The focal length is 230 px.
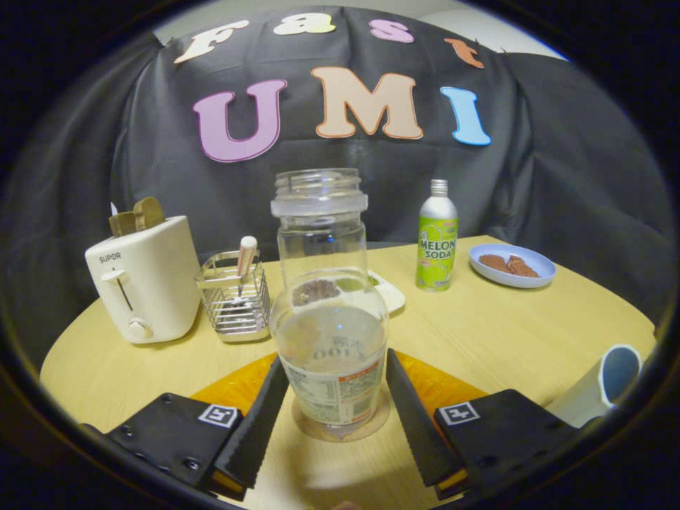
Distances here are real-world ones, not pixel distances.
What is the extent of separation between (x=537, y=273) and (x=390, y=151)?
526 millimetres

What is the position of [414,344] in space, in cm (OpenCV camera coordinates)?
(8.5, 11.6, 23.6)

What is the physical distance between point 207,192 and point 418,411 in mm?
658

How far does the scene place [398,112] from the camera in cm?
55.8

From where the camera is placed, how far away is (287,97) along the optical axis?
1.580ft

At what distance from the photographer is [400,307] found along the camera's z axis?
1.023 ft

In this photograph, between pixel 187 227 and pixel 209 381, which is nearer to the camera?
pixel 209 381

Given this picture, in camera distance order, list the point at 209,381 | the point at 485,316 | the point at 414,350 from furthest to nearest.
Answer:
the point at 485,316, the point at 414,350, the point at 209,381

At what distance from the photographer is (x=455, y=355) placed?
0.210 metres

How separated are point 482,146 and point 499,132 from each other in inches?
5.95

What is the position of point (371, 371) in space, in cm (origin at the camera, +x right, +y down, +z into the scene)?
(1.5, 6.6, 10.1)

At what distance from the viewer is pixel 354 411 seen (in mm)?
110

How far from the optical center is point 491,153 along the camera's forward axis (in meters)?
0.653

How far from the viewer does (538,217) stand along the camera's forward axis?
2.327ft

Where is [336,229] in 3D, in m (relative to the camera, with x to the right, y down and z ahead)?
(-0.001, -0.011, 0.086)

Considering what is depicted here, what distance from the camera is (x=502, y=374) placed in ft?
0.550

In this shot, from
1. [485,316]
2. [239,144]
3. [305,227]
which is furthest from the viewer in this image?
[239,144]

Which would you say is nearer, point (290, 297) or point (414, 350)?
point (290, 297)

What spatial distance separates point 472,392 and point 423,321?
0.209 m

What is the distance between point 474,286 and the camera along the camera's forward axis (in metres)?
0.352

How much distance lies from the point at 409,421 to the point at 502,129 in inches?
42.31

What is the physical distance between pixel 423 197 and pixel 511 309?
0.490 meters

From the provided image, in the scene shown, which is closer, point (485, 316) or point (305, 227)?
point (305, 227)
